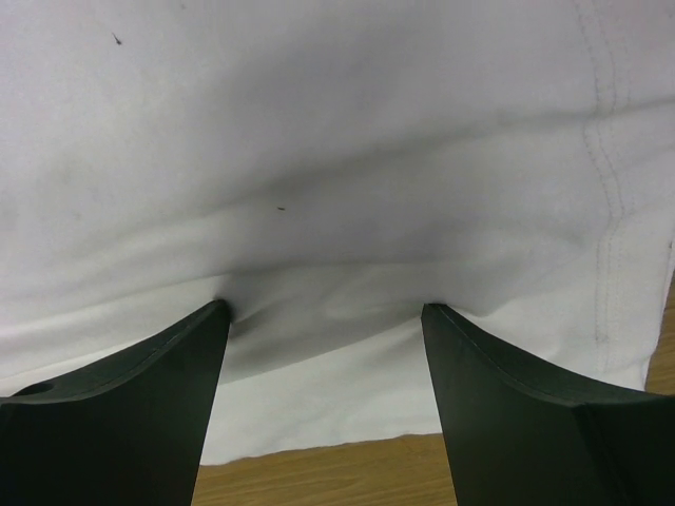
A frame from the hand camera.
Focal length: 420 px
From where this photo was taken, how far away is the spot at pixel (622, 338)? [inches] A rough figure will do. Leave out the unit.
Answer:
6
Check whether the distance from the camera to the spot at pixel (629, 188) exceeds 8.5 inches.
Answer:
No
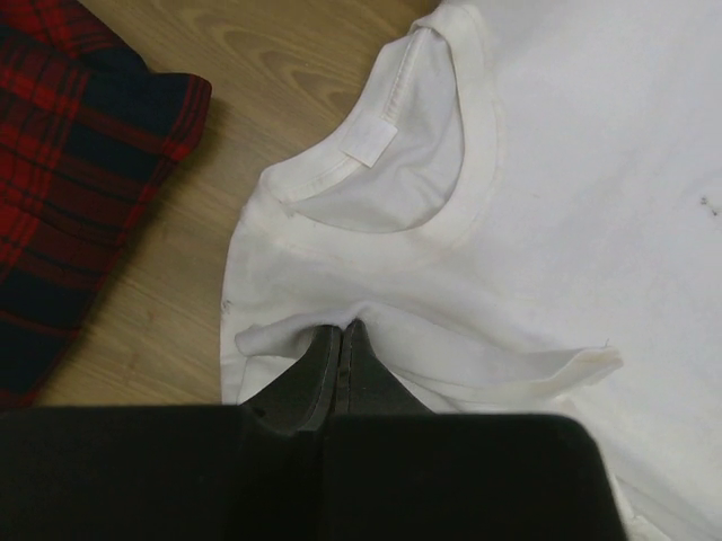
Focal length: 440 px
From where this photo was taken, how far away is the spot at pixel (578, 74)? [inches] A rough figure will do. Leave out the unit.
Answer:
11
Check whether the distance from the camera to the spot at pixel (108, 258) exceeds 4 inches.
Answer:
Yes
